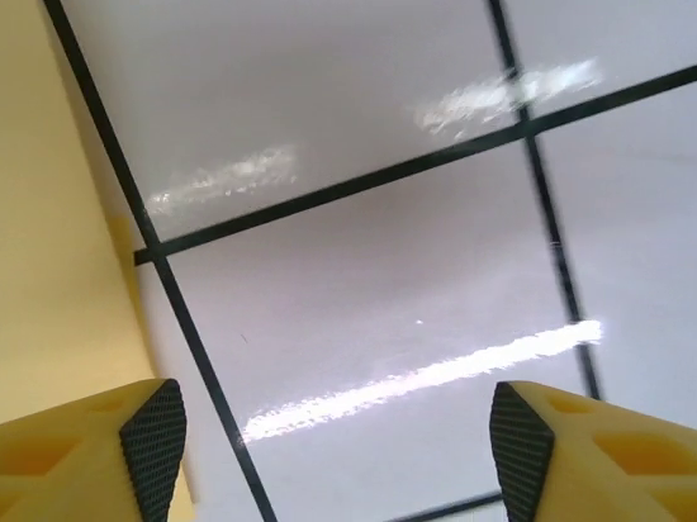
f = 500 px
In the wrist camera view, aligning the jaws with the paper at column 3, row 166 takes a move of 86mm to the left and 28mm up.
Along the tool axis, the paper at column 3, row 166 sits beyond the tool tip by 52mm.
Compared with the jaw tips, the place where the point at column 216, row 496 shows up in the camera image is lower.
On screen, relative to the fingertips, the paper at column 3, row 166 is higher.
